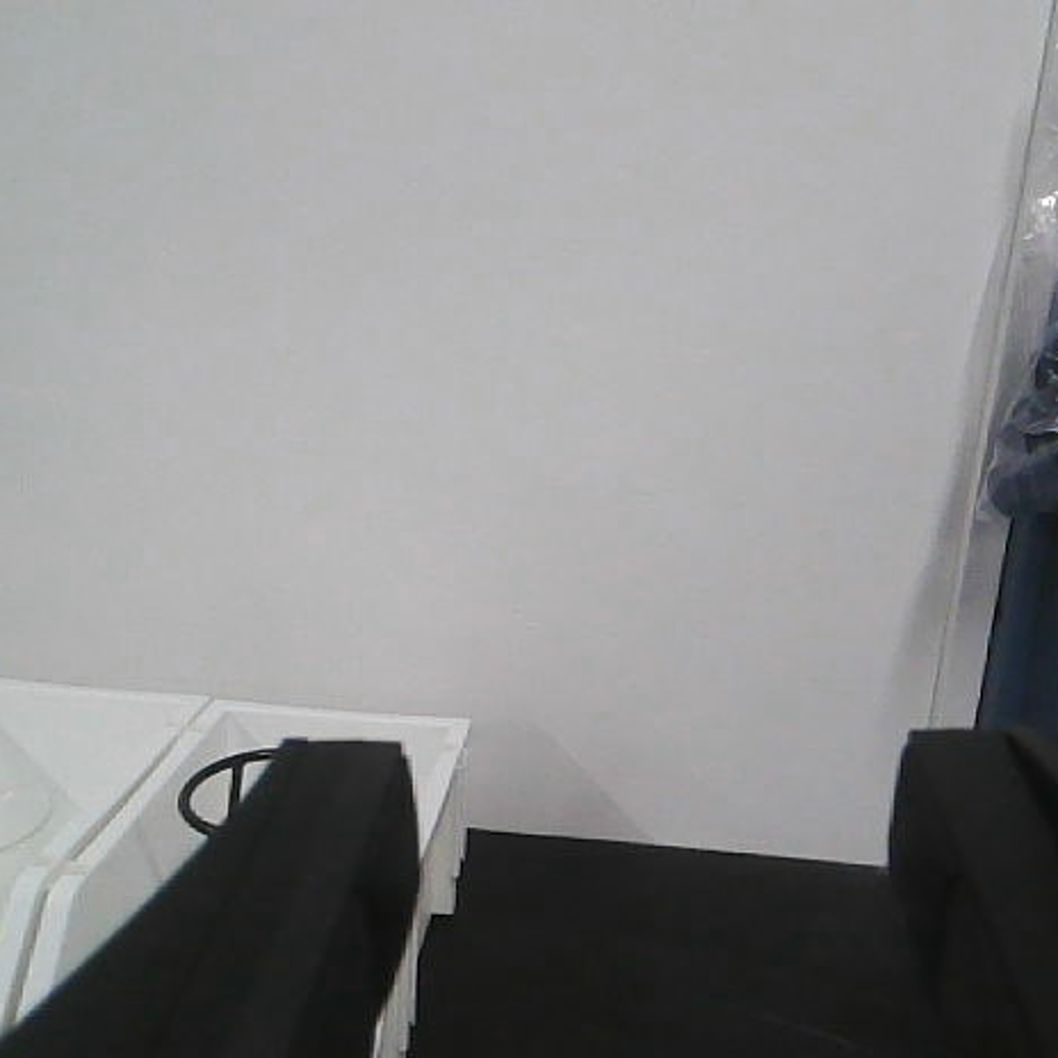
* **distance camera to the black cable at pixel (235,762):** 58.8cm
